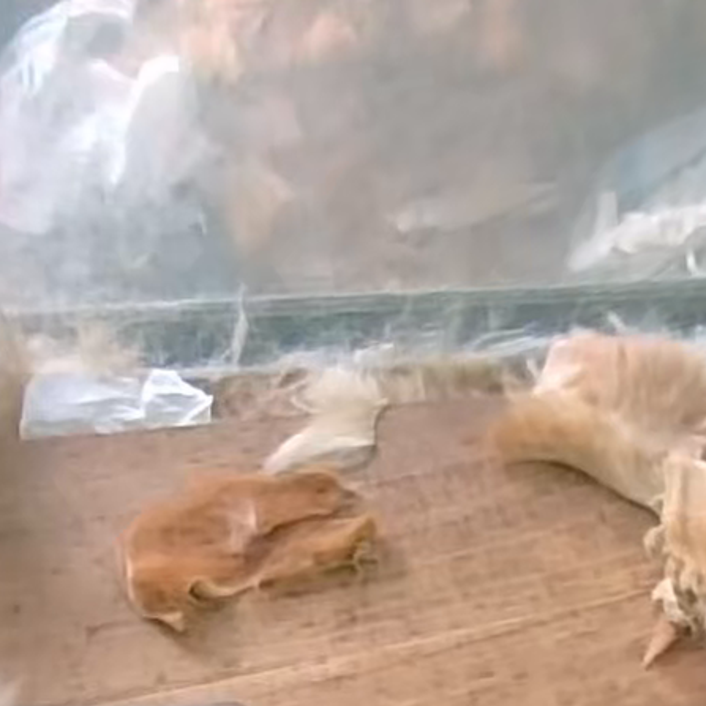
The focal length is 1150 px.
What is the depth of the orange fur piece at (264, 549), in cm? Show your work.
Opposite edges: (126, 590), (359, 497)
Physical size ≈ 12.6 cm
Apparent size = √((359 - 126)² + (590 - 497)²) = 251 px
Distance from the camera = focal length · physical size / apparent size = 1150 · 12.6 / 251 = 57.7 cm
